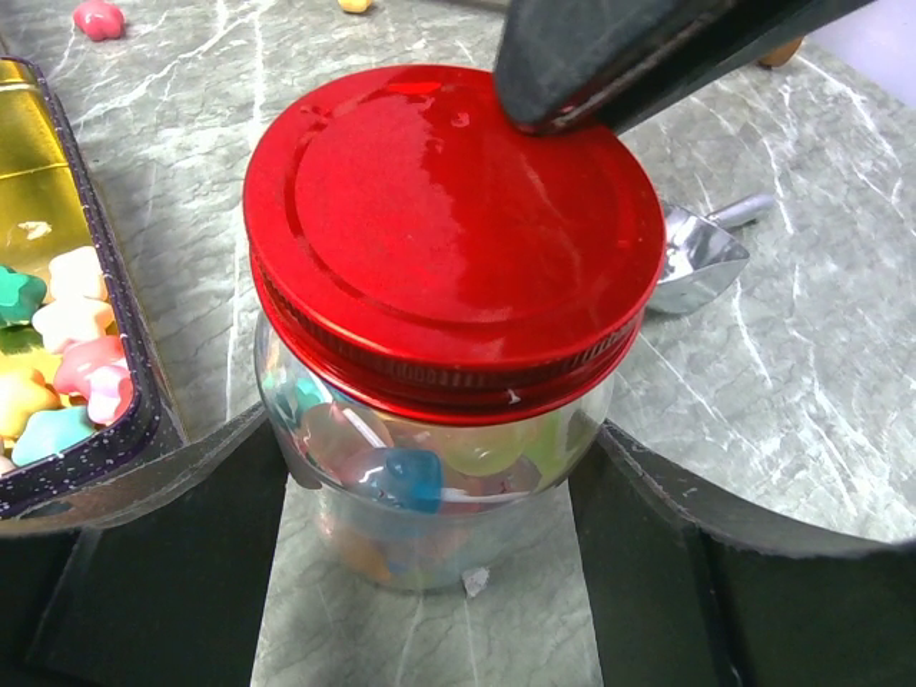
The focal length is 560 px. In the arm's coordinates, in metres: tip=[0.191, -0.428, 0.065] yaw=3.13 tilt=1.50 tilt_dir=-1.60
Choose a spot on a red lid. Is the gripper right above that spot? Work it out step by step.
Red lid: at (455, 265)
Where the gripper would land: (433, 413)
Error right in the picture ≈ -0.008 m (as if seen from straight overhead; perspective puts the point's pixel right of the landing spot)
Error up in the picture ≈ -0.019 m (as if seen from straight overhead; perspective puts the point's pixel above the landing spot)
Picture right, in the arm's axes = (cos(yaw), sin(yaw)) = (cos(3.13), sin(3.13)) = (-1.000, 0.012)
Picture up, in the arm's axes = (-sin(yaw), cos(yaw)) = (-0.012, -1.000)
Move = error right × picture right + error up × picture up = -0.008 × (-1.000, 0.012) + (-0.019) × (-0.012, -1.000) = (0.008, 0.019) m
New position = tip + move = (0.191, -0.428) + (0.008, 0.019) = (0.199, -0.409) m
Length of the move = √(0.008² + 0.019²) = 0.021 m
Lined up (within 0.02 m)? 0.021 ≥ 0.02, so no
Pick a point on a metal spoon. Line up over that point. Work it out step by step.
Metal spoon: at (707, 258)
Where the gripper would land: (433, 413)
Error right in the picture ≈ 0.115 m
Error up in the picture ≈ 0.095 m
Picture right, in the arm's axes = (cos(yaw), sin(yaw)) = (cos(3.13), sin(3.13)) = (-1.000, 0.012)
Picture up, in the arm's axes = (-sin(yaw), cos(yaw)) = (-0.012, -1.000)
Move = error right × picture right + error up × picture up = 0.115 × (-1.000, 0.012) + 0.095 × (-0.012, -1.000) = (-0.116, -0.094) m
New position = tip + move = (0.191, -0.428) + (-0.116, -0.094) = (0.075, -0.522) m
Length of the move = √((-0.116)² + (-0.094)²) = 0.149 m
Lined up before the move (within 0.02 m)? 0.149 ≥ 0.02, so no
